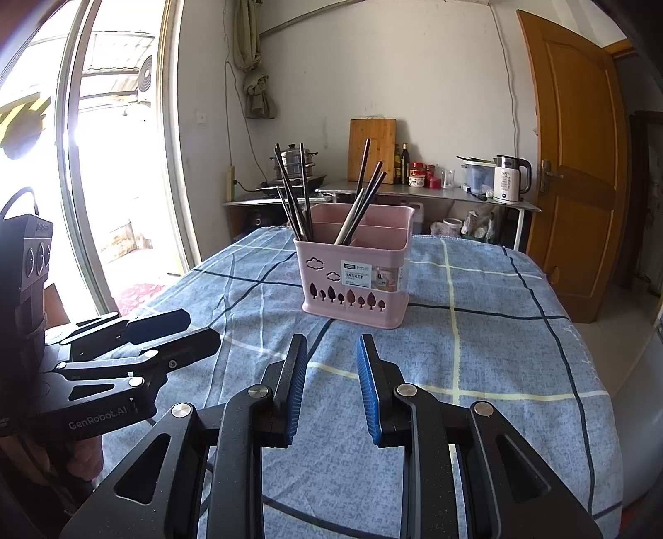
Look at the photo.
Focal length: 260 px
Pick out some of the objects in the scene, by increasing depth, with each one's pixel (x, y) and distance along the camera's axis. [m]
1. pink plastic basket: [364, 282], 0.315 m
2. white electric kettle: [507, 189], 0.963 m
3. clear plastic container: [480, 178], 1.181 m
4. clear drinking glass: [449, 175], 1.316 m
5. wooden cutting board: [382, 132], 1.410 m
6. dark glass bottle: [405, 163], 1.455 m
7. dark glass bottle: [398, 178], 1.505 m

